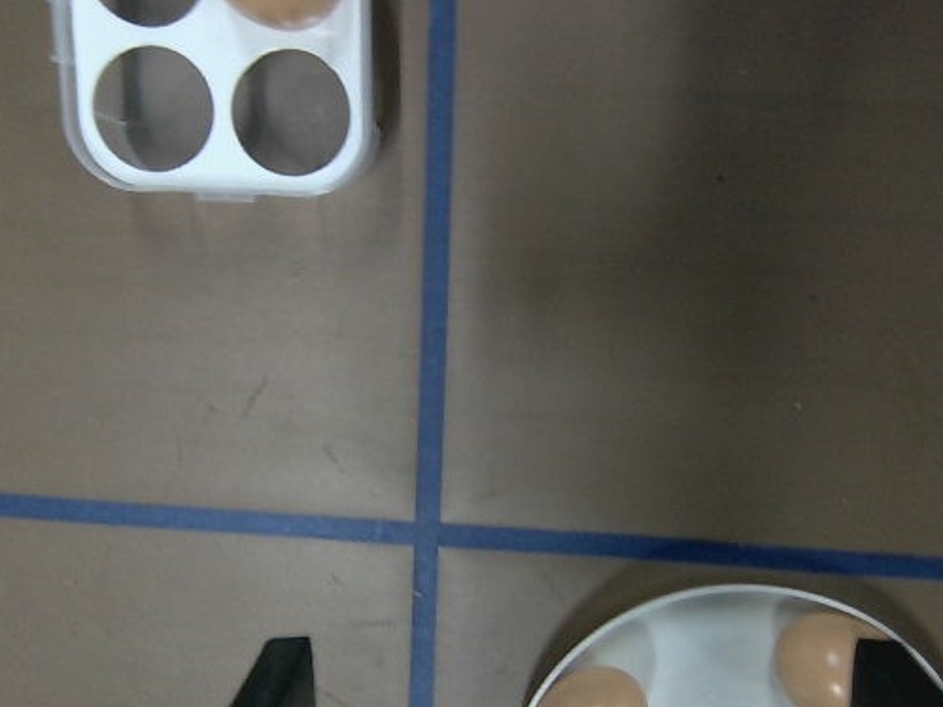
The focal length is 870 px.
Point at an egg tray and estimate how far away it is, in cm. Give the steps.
Pixel: (189, 97)
Edges: (55, 60), (371, 60)
Size in pixels = 371 − 55 = 316 px
Actual size ≈ 10.8 cm
Depth = focal length × actual size ÷ size in pixels = 870 × 10.8 ÷ 316 = 29.7 cm
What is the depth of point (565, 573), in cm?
34.8
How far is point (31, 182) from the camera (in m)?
0.33
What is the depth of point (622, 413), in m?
0.34
